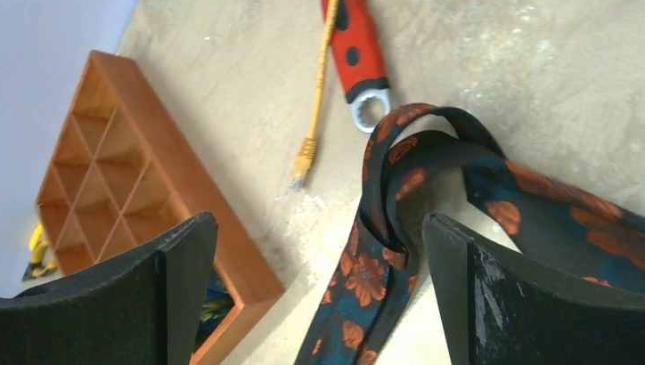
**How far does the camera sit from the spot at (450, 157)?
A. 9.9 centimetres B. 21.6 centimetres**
B. 21.6 centimetres

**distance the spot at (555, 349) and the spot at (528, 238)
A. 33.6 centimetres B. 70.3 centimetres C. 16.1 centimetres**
C. 16.1 centimetres

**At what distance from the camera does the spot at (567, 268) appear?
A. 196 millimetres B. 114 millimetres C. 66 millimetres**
A. 196 millimetres

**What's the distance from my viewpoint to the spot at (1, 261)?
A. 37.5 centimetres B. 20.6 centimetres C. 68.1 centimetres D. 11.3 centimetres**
C. 68.1 centimetres

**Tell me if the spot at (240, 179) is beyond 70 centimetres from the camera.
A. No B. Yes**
A. No

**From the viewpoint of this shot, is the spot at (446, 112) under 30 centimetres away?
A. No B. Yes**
B. Yes

